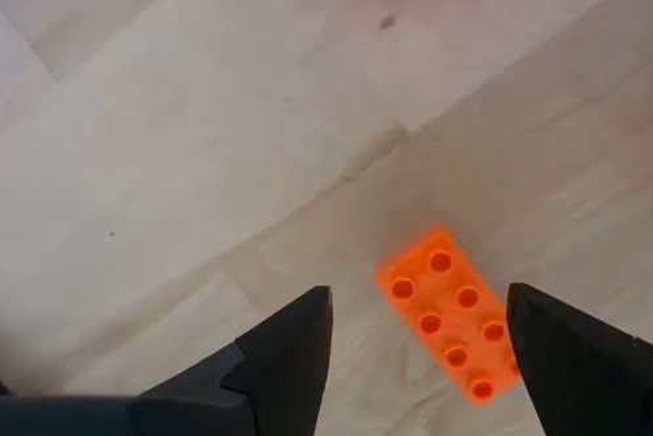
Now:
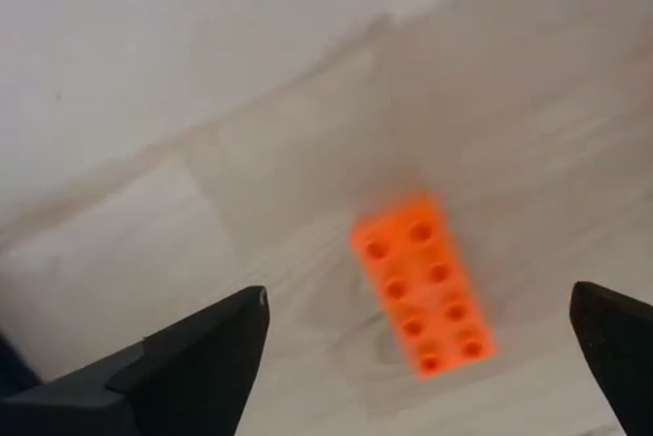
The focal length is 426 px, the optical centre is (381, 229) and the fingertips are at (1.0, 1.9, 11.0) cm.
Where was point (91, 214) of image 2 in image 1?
[149, 332]
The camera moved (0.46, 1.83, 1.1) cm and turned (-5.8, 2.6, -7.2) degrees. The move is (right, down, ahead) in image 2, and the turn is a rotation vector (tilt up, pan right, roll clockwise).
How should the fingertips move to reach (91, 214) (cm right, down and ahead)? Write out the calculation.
In image 1: (149, 332)
Lens distortion: small
Corrected for the turn = (149, 332) rotated by (5.8, -2.6, 7.2) degrees = (119, 258)
Parallax in y = 258 − 214 = 44 px
Pixels from centre = 258 − 229 = 29 px
Depth = (focal length × move down − pixels from centre × move ahead) / parallax = (426 × 1.83 − 29 × 1.1) / 44 = (779.58 − 31.9) / 44 = 747.68 / 44 = 17.0 cm
Right of the camera = (x − centre x) × depth / focal length = (91 − 381) × 17.0 / 426 = -11.6 cm
Down from the camera = (y − centre y) × depth / focal length = (214 − 229) × 17.0 / 426 = -0.6 cm
Offset = (right, down, depth) − fingertips = (-11.6, -0.6, 17.0) − (1.0, 1.9, 11.0) = (-12.6, -2.5, 6.0) cm
Would the fingertips close on that exact spot? no
